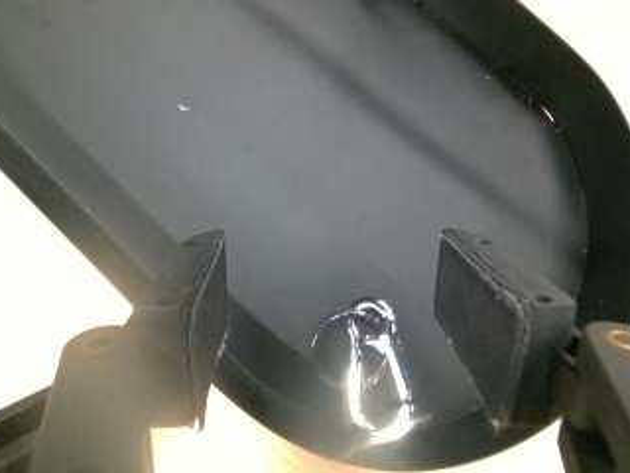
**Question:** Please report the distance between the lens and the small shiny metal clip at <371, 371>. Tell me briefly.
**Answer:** It's 15.9 centimetres away.

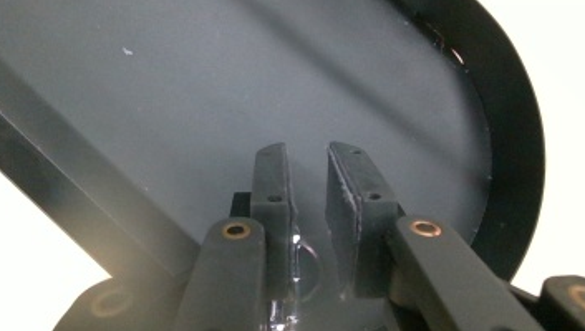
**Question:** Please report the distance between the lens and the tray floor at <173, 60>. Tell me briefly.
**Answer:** It's 15.0 centimetres away.

